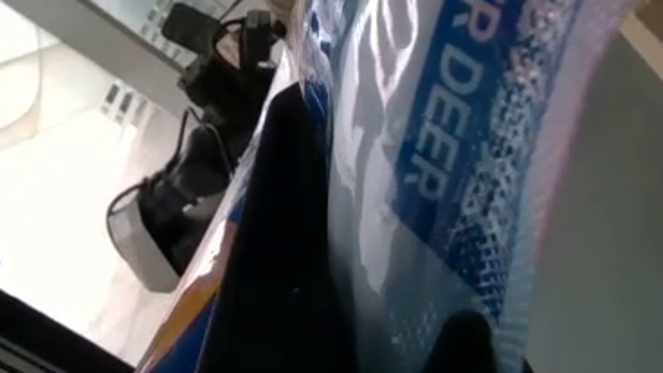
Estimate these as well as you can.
The depth of pixel <81, 150> exceeds that of pixel <227, 85> by 5.8 ft.
From the viewpoint of this photo, pixel <613, 296> is 4.5 ft away.
Pixel <564, 303> is at a depth of 4.8 ft.
Relative to the camera, pixel <92, 103> sits at a depth of 8.2 ft.
The camera depth at pixel <572, 265> is 4.9 ft.
The estimated depth of pixel <653, 253> from the camera is 4.5 ft.
Measured point to point, pixel <572, 265> and pixel <227, 85> are 3.8 ft apart.
